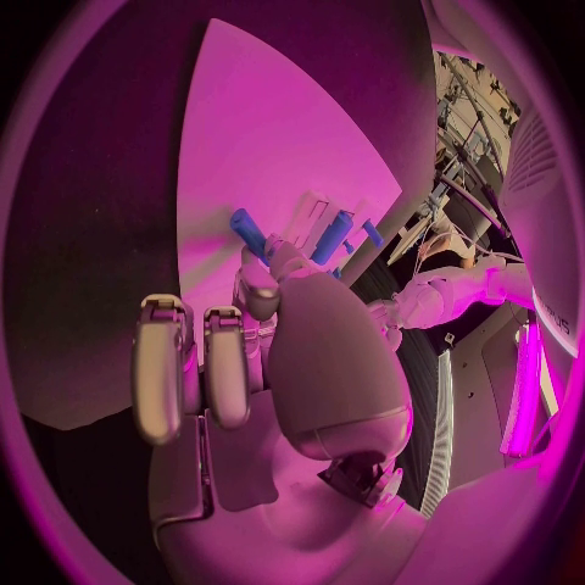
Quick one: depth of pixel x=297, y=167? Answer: I'd estimate 117 mm.
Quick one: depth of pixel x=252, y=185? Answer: I'd estimate 107 mm.
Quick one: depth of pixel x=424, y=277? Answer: I'd estimate 326 mm.
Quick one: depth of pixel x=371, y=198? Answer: I'd estimate 223 mm.
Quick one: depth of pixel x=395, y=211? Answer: I'd estimate 358 mm.
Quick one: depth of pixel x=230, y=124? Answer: I'd estimate 68 mm.
